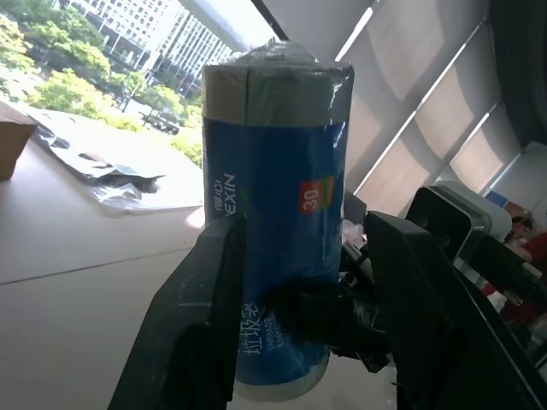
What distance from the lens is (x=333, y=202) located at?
126 mm

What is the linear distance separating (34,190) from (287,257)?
41.2cm

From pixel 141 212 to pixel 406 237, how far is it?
502mm

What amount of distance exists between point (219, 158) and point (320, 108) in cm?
3.7

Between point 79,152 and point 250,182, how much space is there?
1.824 feet

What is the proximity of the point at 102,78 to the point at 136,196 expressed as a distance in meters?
0.47

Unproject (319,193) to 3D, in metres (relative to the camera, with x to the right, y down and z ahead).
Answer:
(0.016, -0.004, 0.116)

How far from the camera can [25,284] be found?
0.28 m

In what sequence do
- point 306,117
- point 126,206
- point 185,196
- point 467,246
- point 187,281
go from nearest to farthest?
point 187,281
point 306,117
point 467,246
point 126,206
point 185,196

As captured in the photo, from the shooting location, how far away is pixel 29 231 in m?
0.34

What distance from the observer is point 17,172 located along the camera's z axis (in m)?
0.42

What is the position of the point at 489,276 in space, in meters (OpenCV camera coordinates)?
(0.107, 0.035, 0.165)

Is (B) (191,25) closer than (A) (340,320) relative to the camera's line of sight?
No

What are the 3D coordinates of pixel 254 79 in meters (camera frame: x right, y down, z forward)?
(-0.006, -0.040, 0.106)

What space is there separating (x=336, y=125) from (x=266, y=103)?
0.080ft

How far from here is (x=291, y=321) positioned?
129mm

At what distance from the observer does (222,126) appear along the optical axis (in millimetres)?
112

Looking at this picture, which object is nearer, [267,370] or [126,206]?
[267,370]

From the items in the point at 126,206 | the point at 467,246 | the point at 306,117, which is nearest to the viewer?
the point at 306,117

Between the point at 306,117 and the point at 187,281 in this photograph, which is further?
the point at 306,117

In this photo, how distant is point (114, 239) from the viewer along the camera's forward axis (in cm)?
42.3

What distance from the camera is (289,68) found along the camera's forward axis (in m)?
0.11

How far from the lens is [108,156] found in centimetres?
59.3
